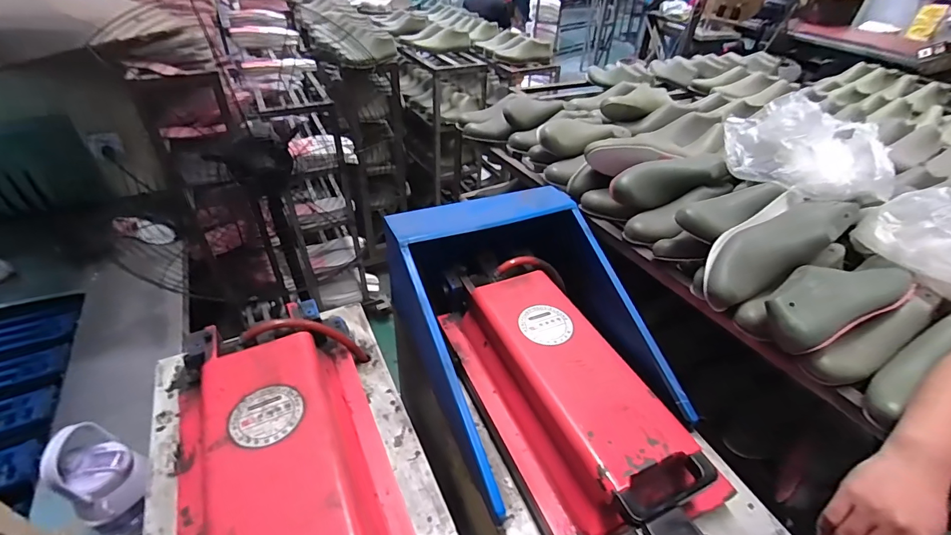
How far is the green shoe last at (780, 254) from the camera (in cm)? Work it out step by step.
Endpoints: (704, 286), (859, 205)
Actual span ≈ 28.7 cm
Apparent span = √((859 − 704)² + (286 − 205)²) = 175 px
Focal length ≈ 430 px
Depth = focal length × actual span / apparent span = 430 × 28.7 / 175 = 70.5 cm
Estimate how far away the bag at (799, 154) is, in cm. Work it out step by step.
Endpoints: (723, 122), (895, 170)
Actual span ≈ 31.7 cm
Apparent span = √((895 − 723)² + (170 − 122)²) = 179 px
Depth = focal length × actual span / apparent span = 430 × 31.7 / 179 = 76.2 cm
